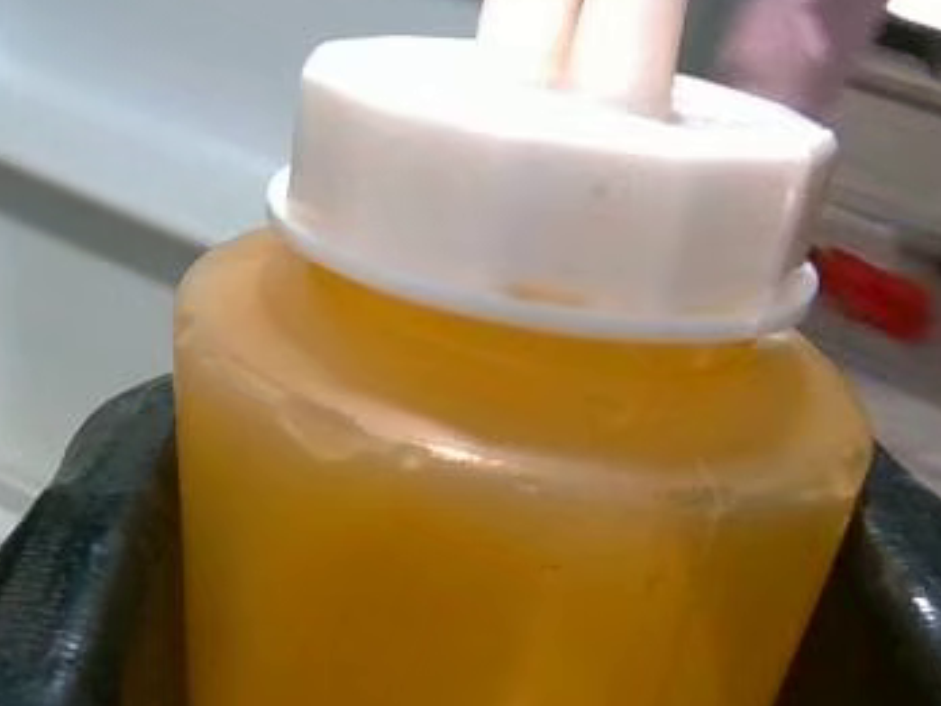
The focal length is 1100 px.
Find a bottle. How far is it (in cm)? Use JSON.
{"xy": [525, 458], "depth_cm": 5.9}
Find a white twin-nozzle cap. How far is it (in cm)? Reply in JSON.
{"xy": [525, 174], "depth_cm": 5.8}
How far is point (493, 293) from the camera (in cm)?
6.1
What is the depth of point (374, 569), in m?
0.06
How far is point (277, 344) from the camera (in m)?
0.07
